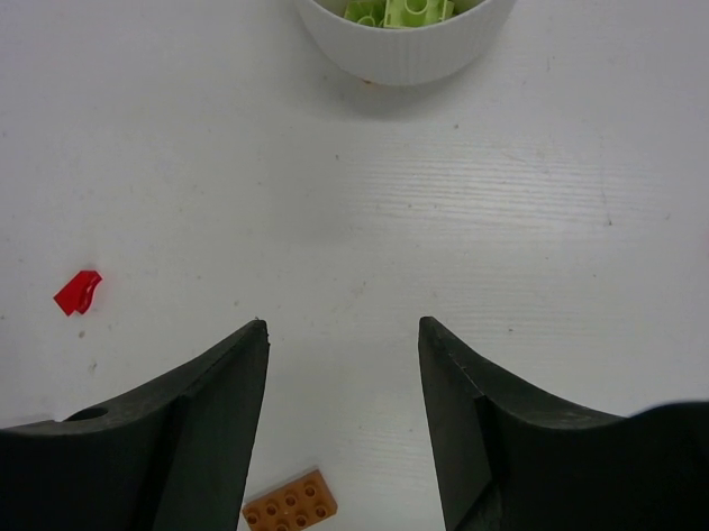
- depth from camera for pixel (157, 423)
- It's roughly 69 millimeters from the lens.
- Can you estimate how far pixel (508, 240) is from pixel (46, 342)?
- approx 361 millimeters
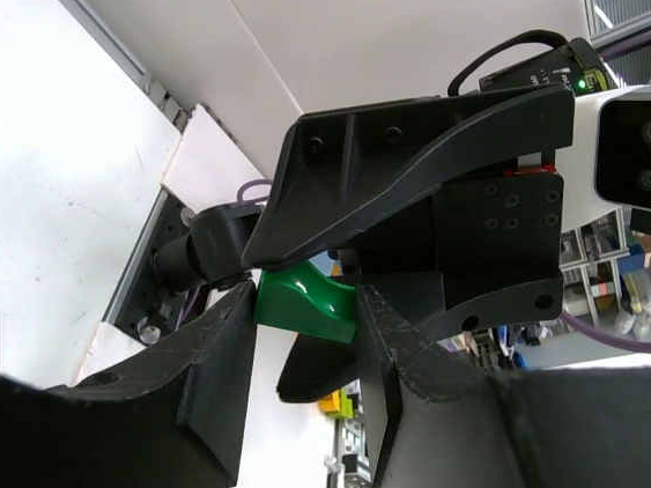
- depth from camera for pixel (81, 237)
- It's roughly 457 millimeters from the lens.
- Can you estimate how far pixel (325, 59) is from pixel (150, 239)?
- approx 357 millimeters
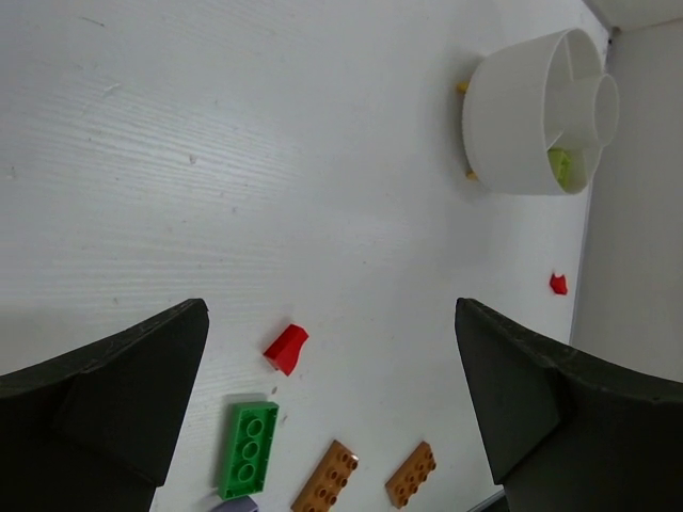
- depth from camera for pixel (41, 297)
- It's roughly 211 millimeters from the lens.
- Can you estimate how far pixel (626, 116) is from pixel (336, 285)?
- approx 674 millimeters
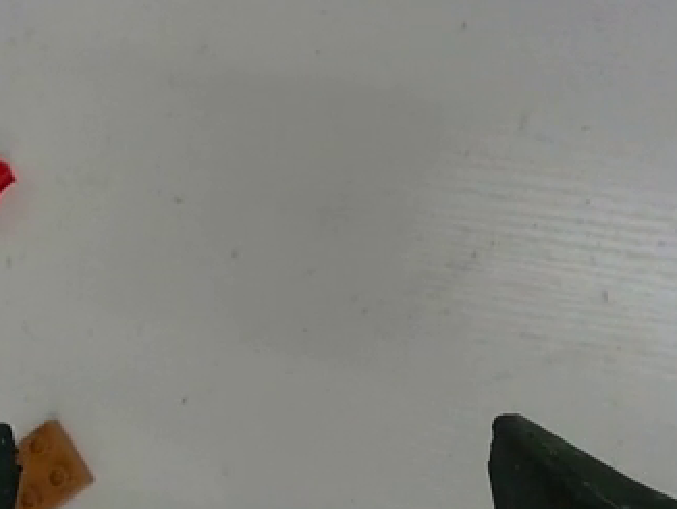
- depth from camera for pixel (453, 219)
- It's roughly 326 millimeters from the lens.
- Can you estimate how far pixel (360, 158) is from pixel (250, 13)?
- approx 82 millimeters
